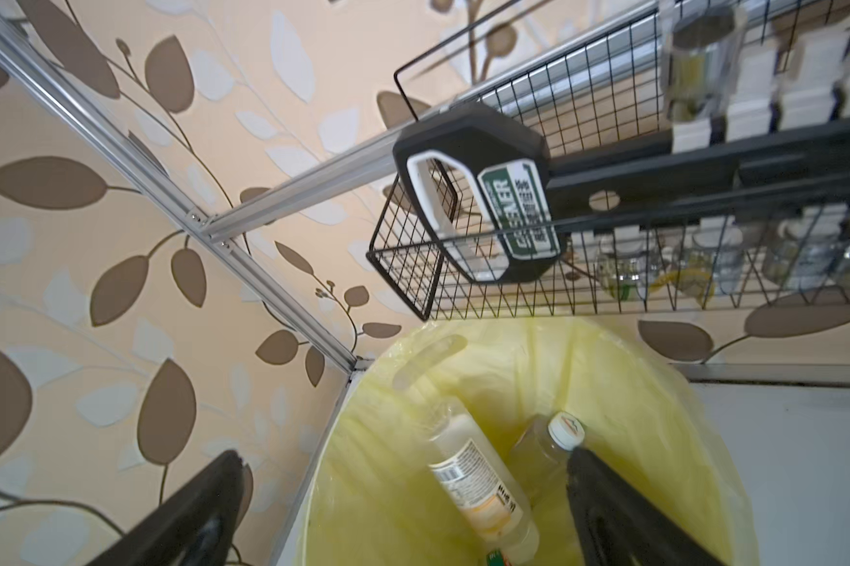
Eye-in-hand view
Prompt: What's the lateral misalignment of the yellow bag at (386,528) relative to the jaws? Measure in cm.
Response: Left: 1.6cm.

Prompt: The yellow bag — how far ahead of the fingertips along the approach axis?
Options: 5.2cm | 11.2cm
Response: 11.2cm

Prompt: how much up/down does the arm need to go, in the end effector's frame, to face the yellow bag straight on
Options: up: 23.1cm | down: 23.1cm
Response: down: 23.1cm

